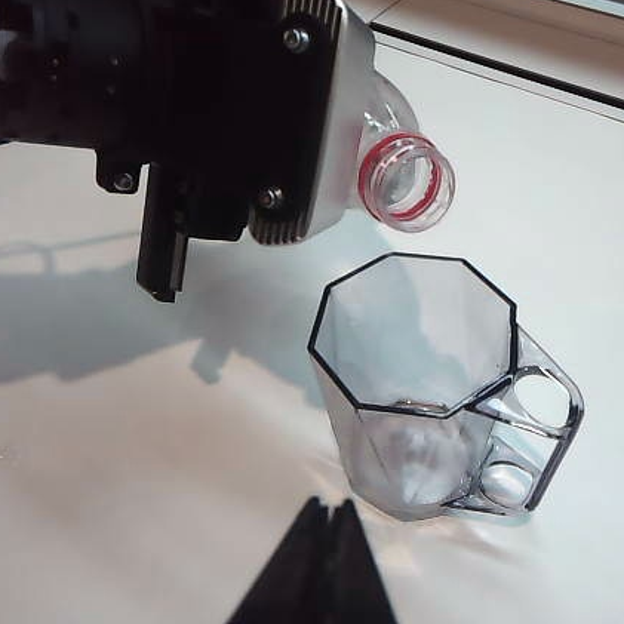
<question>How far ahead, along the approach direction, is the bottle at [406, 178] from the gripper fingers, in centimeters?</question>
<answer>That'd be 15 cm.</answer>
